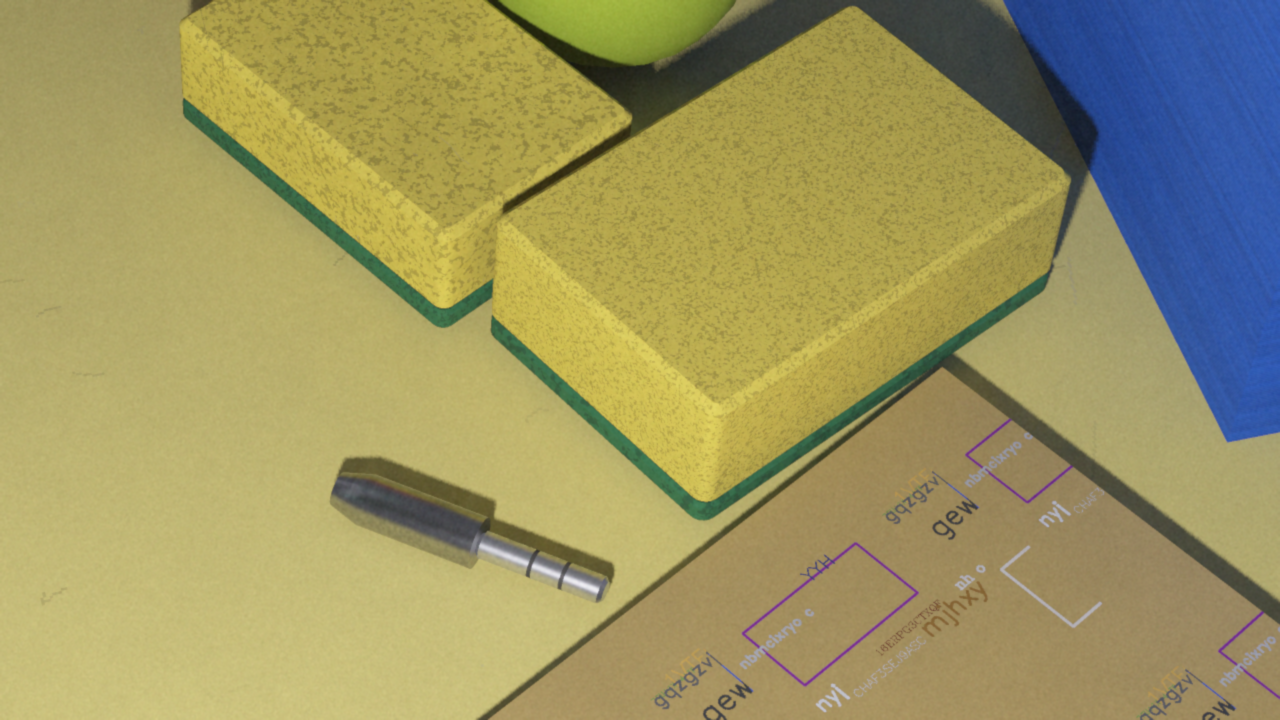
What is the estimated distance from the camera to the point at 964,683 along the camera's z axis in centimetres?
73.8

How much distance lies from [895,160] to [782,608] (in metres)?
0.113

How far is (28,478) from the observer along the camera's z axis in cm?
76.8

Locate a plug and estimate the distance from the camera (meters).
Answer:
(453, 533), 0.752 meters

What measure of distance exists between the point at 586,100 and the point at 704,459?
101 mm

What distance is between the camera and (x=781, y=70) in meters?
0.810

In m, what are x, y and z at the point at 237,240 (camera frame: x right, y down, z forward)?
(-0.095, -0.028, 0.817)

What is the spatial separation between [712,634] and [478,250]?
110 mm

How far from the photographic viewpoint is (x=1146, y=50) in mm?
804

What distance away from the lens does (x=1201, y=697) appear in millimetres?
740

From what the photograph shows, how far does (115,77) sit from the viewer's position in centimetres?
84.9

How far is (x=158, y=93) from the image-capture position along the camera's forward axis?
2.777 feet

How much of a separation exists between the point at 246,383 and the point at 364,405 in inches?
1.08

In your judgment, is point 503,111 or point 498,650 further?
point 503,111

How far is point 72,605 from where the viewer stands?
746 mm

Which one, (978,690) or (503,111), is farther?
(503,111)

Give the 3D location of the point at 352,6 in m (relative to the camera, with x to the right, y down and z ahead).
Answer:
(-0.068, -0.084, 0.824)

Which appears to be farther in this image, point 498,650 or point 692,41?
point 692,41
